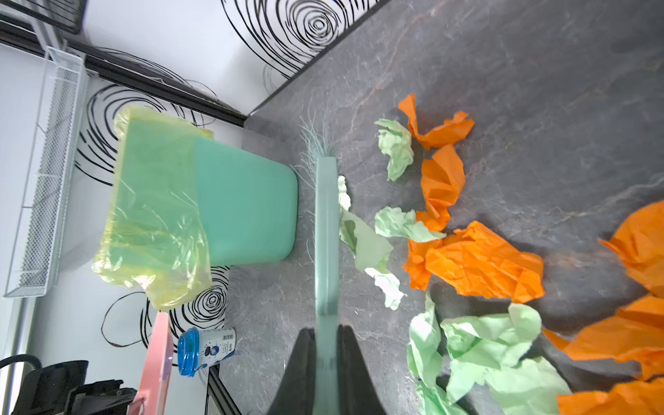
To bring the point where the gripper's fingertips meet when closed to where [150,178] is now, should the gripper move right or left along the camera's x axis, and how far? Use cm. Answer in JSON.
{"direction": "left", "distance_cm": 21.0}

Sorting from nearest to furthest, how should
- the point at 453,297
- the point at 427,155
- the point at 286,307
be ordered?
the point at 453,297 → the point at 427,155 → the point at 286,307

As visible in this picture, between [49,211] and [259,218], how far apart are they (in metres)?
0.48

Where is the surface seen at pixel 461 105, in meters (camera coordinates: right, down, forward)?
(0.143, -0.099, 0.242)

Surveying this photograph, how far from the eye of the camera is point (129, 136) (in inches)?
10.90

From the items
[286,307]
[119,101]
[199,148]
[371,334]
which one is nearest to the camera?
[371,334]

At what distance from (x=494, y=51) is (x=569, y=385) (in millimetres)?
266

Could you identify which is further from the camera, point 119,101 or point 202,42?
point 119,101

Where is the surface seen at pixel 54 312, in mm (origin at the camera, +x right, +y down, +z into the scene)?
(-590, 215, 505)

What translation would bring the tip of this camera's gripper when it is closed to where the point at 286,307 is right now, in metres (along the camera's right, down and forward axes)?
(-0.071, 0.128, 0.345)

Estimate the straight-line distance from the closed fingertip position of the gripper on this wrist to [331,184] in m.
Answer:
0.06

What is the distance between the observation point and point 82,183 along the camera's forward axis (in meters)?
0.54

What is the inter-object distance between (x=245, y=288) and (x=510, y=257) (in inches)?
21.67

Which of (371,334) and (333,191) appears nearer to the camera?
(333,191)

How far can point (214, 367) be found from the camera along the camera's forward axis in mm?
679

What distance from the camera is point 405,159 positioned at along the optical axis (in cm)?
26.2

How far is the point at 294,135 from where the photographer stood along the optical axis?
1.602 feet

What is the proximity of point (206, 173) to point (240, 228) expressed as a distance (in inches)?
3.52

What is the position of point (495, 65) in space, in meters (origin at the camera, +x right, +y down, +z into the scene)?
(0.163, -0.126, 0.222)

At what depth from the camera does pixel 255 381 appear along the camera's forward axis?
492 mm

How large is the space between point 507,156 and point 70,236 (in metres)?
0.81

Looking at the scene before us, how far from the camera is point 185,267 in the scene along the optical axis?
1.029ft

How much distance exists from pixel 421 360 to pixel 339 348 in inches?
7.34

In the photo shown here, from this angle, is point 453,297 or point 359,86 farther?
point 359,86

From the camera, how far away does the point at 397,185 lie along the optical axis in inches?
11.42

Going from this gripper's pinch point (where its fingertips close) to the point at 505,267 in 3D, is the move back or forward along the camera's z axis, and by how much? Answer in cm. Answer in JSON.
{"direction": "forward", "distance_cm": 9.3}

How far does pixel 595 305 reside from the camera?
16.0 centimetres
